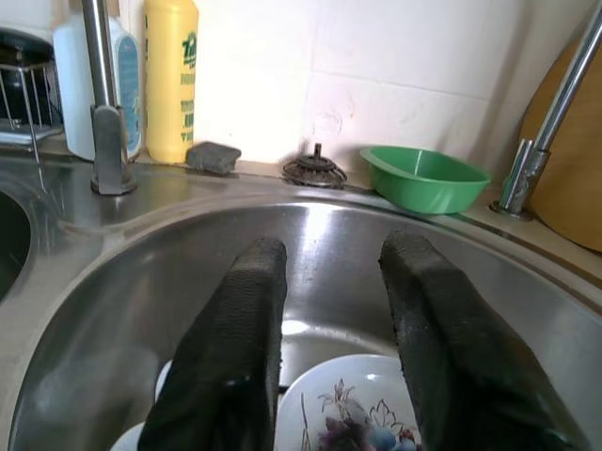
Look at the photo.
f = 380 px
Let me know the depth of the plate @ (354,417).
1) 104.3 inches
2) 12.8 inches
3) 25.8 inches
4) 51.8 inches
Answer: 2
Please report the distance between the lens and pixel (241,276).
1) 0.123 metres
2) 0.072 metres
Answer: 2
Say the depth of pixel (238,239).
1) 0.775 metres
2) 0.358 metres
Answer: 2
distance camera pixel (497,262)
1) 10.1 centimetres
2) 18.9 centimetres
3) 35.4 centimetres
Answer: 3
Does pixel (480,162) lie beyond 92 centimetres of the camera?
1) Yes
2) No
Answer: 2
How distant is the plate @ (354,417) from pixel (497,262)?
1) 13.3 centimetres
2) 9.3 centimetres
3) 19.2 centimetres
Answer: 3
